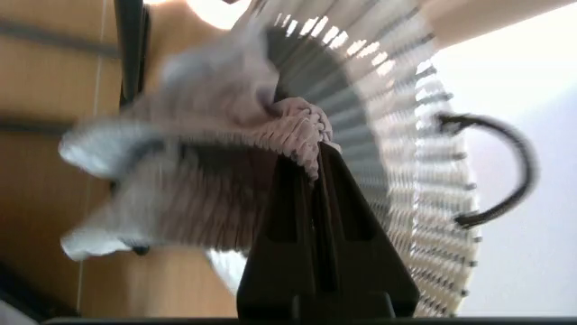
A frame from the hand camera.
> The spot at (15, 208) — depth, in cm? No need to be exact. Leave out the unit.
47
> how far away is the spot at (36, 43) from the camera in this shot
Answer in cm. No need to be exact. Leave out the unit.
47
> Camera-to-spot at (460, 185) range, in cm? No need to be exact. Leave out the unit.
39
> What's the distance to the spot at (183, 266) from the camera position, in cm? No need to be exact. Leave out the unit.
62
